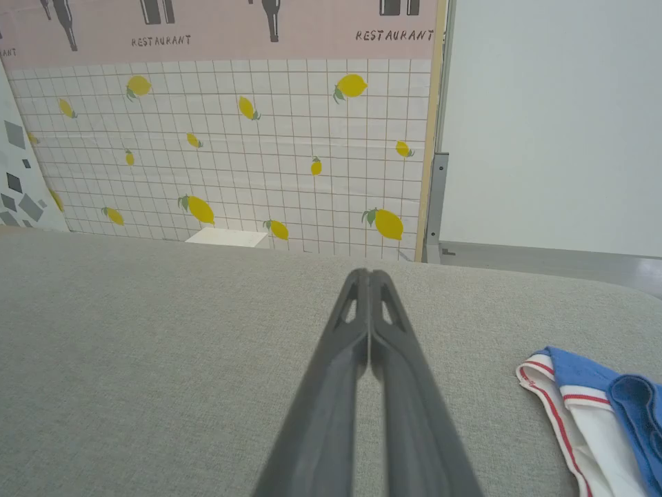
In this picture, how far from the camera is the point at (74,381) in millimeters?

292 millimetres.

From this vantage point, how far off is the point at (614,30) in millimeters?

Roughly 776 millimetres.

Work out how far the point at (468,67) is from the point at (652,303). Measure in millimeters.

772 millimetres

